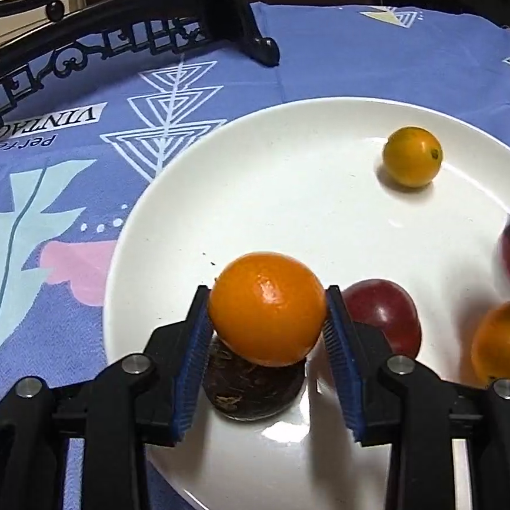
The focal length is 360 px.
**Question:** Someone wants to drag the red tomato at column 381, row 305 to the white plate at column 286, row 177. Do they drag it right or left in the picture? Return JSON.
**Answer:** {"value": "left"}

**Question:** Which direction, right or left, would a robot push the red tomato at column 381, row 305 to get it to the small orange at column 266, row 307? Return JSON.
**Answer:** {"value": "left"}

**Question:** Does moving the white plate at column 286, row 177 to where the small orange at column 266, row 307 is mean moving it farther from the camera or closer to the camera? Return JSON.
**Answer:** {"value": "closer"}

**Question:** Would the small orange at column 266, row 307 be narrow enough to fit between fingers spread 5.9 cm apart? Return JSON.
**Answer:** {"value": true}

